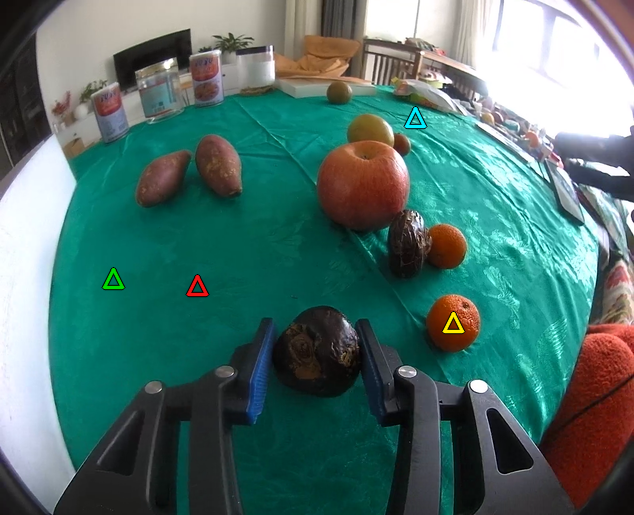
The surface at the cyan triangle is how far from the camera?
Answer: 38.5 centimeters
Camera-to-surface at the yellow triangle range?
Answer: 11.0 centimeters
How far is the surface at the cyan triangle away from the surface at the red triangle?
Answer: 46.8 centimeters
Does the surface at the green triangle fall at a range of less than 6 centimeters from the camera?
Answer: No
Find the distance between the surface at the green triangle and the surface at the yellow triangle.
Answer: 22.9 centimeters
